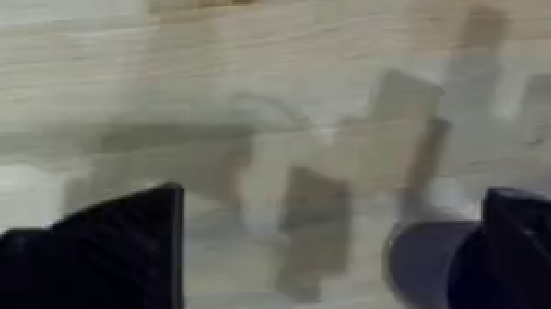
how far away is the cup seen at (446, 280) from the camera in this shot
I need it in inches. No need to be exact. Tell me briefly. From the viewpoint of this photo, the cup seen at (446, 280) is 16 inches away.
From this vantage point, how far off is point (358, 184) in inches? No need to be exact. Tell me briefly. From where the picture was taken, point (358, 184) is about 19 inches away.
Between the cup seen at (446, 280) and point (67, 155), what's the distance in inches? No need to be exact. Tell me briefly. Going straight from the cup seen at (446, 280) to point (67, 155) covers 10 inches.
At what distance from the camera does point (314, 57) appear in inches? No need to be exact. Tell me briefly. The camera is separated from point (314, 57) by 19 inches.
